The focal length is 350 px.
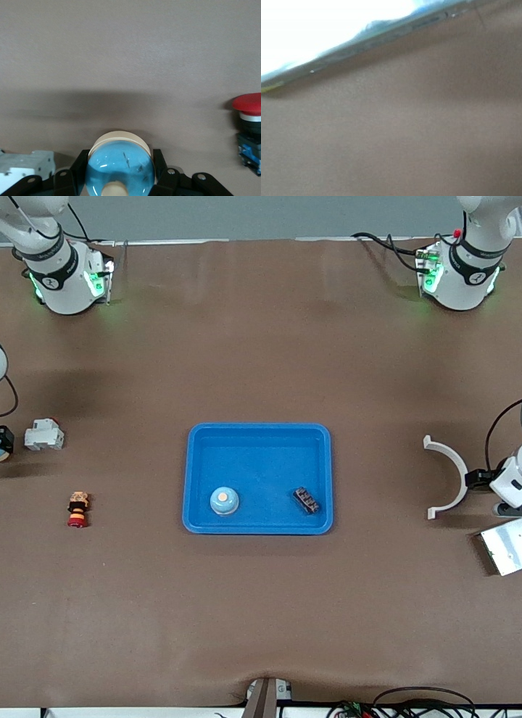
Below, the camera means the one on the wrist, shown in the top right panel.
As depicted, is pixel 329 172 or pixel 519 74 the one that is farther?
pixel 329 172

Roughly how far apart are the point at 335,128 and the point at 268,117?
31 mm

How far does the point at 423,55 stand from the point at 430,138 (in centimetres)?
3.7

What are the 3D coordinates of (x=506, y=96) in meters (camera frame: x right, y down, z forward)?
(0.049, -0.001, 0.143)

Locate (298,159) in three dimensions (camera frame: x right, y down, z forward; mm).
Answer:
(-42, 29, 166)

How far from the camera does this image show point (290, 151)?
0.17 metres

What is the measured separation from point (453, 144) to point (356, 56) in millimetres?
57

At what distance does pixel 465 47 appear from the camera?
144 mm

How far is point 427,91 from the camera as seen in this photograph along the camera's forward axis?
5.89 inches

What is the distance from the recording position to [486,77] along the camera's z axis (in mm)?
144

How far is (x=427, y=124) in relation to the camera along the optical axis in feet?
0.50

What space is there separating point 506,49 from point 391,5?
58 millimetres

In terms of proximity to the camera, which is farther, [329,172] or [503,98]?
[329,172]

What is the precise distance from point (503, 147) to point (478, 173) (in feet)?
0.06

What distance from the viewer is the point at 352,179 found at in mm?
162

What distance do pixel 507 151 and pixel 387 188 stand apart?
5.8cm

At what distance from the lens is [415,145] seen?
6.07 inches

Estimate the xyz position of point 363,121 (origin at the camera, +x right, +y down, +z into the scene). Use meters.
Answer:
(-0.012, 0.011, 0.157)

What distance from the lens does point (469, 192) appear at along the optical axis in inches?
6.00

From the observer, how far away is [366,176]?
161 millimetres
